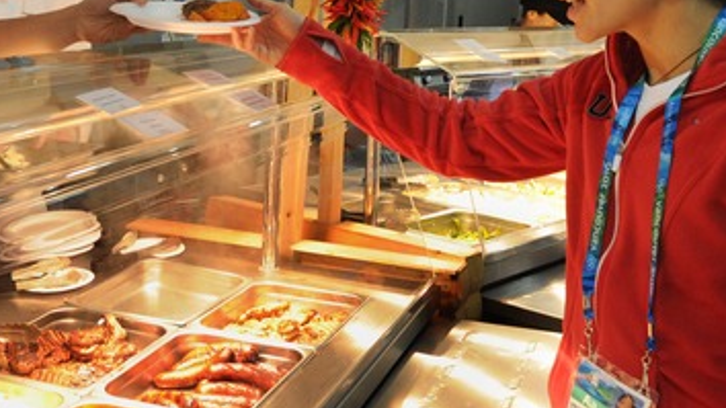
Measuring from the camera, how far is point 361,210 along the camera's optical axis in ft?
11.7

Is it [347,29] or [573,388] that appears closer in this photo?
[573,388]

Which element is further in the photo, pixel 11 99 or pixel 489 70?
pixel 489 70

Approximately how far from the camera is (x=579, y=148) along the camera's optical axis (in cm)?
192

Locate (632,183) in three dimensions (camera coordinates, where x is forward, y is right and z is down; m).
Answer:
(1.71, 0.43, -0.03)

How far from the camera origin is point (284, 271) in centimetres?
314

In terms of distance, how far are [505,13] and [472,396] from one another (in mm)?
9246

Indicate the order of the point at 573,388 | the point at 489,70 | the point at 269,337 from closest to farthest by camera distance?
1. the point at 573,388
2. the point at 269,337
3. the point at 489,70

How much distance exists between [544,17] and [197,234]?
153 inches

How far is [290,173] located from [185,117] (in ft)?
2.69

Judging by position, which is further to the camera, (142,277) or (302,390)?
(142,277)

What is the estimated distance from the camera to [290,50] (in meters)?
2.31

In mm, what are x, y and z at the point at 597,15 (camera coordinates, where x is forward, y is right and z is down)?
(1665, 362, -294)

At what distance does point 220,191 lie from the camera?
2.96 meters

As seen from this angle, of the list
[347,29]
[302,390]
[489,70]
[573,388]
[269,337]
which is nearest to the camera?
[573,388]

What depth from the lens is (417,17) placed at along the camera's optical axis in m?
10.2

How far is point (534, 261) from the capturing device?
3.73 m

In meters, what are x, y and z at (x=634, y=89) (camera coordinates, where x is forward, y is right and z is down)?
(1.77, 0.45, -0.19)

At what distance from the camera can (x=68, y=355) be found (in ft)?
7.73

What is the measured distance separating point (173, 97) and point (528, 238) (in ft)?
5.96

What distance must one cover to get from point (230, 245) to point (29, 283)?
0.64 metres

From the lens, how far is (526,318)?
10.7ft

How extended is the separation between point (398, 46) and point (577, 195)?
7.35ft
